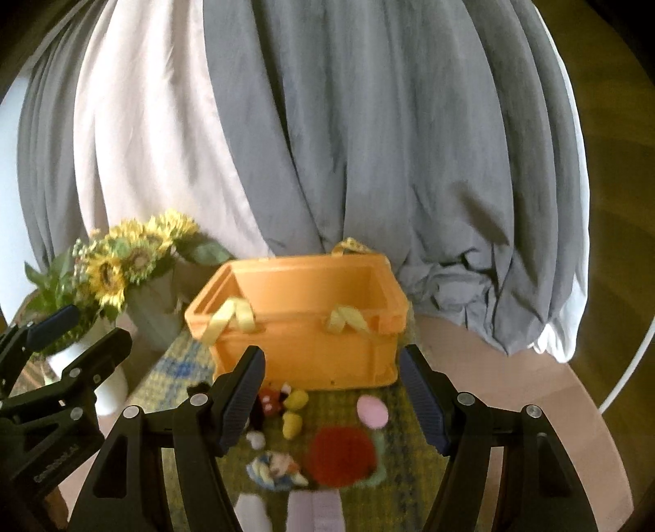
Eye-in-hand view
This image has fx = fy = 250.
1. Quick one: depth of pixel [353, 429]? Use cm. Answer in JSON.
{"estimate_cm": 23.1}
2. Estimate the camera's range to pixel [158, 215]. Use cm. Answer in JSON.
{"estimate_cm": 46.1}
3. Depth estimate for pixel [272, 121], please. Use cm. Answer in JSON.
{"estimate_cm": 35.2}
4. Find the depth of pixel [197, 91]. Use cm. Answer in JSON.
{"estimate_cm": 36.8}
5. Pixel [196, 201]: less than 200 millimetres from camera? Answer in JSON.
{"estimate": false}
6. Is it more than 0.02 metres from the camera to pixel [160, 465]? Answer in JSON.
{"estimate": true}
